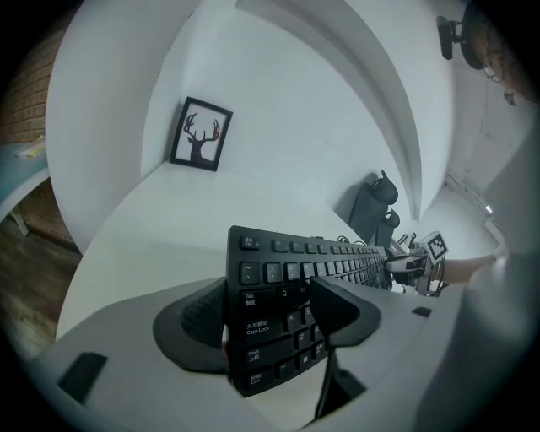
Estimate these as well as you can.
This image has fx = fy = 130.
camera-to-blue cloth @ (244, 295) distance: can't see any blue cloth
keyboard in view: 1
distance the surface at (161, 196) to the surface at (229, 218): 14.3 centimetres
